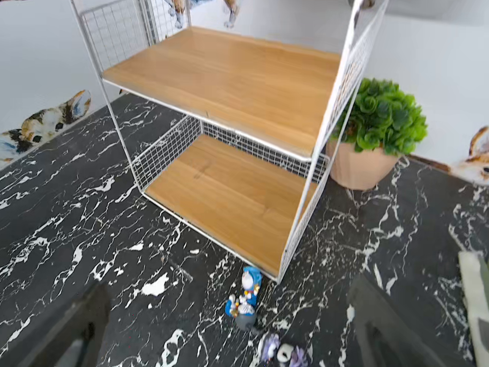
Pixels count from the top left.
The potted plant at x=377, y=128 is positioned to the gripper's right.
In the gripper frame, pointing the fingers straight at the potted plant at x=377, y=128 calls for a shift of 22 centimeters to the right and 6 centimeters down.
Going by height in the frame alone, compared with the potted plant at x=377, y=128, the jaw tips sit lower.
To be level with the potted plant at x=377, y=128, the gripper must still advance 29 centimeters.
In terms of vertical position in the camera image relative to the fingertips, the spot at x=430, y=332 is further down.
